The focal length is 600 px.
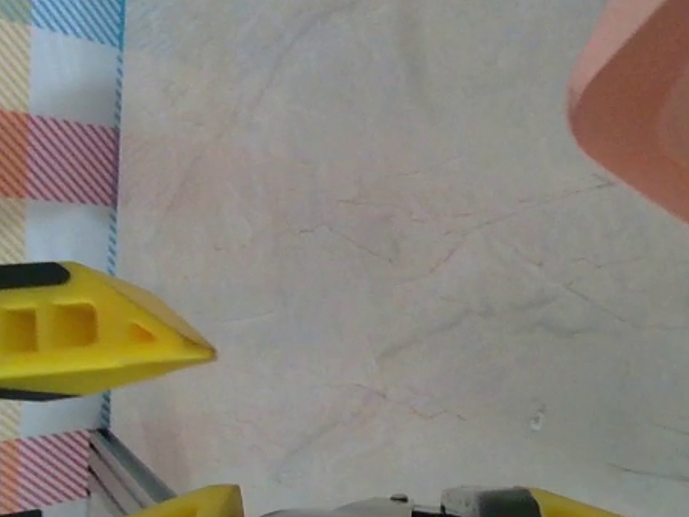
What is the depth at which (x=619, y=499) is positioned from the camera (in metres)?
0.20

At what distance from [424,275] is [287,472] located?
166 millimetres

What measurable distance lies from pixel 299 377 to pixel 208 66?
0.835ft

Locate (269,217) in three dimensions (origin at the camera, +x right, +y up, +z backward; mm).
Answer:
(-48, 26, -389)

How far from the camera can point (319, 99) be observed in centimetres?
35.0

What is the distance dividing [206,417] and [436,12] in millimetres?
327

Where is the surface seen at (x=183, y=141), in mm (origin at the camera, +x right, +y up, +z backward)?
(-132, 96, -499)

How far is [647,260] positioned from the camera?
0.20 metres

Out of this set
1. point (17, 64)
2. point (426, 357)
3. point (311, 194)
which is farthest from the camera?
point (17, 64)

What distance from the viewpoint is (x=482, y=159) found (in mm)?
255

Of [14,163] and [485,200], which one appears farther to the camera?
[14,163]

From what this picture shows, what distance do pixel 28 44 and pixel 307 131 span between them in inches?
16.86

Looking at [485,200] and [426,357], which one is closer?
[485,200]

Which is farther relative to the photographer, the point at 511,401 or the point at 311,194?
the point at 311,194

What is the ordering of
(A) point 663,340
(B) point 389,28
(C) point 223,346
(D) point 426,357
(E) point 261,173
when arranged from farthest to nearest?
(C) point 223,346, (E) point 261,173, (B) point 389,28, (D) point 426,357, (A) point 663,340

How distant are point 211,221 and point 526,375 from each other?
0.29 metres

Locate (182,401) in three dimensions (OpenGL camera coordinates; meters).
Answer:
(-0.134, -0.119, -0.490)

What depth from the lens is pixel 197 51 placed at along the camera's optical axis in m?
0.48

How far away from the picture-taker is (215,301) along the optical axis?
1.465ft

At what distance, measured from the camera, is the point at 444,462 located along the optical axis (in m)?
0.26

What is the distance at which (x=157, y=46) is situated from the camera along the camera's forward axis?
1.802 feet

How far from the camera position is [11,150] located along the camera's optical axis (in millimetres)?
622

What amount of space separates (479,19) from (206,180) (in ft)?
0.87
